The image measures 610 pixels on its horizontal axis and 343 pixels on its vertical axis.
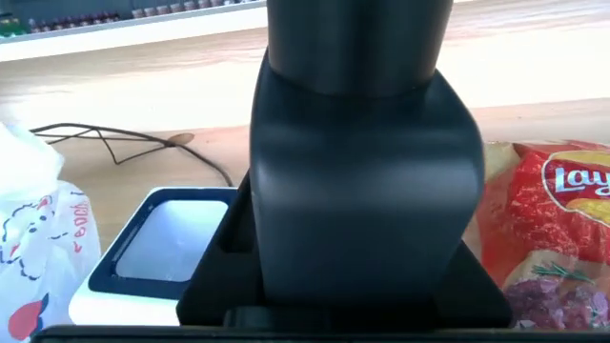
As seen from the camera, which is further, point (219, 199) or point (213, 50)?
point (213, 50)

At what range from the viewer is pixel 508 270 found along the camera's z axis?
0.18m

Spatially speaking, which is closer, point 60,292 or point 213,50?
point 60,292

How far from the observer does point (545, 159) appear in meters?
0.20

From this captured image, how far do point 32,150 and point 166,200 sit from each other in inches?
6.34

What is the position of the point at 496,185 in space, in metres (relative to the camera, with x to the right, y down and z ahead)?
(0.135, 0.010, 0.219)

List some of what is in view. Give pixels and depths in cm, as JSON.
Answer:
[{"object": "red crisp packet", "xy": [547, 237], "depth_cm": 17.3}]

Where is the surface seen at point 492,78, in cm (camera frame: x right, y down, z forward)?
(26.3, -13.0, 43.5)

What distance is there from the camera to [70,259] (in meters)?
0.24

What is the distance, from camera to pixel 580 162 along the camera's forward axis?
190mm

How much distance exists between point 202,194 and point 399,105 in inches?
8.48

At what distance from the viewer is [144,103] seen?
1.652 ft

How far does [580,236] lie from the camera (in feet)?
0.53

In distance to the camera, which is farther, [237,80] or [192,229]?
[237,80]

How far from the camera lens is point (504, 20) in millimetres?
393

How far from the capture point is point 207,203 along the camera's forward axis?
0.24 metres

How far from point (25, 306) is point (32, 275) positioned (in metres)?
0.02

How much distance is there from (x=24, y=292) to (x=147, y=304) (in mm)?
111
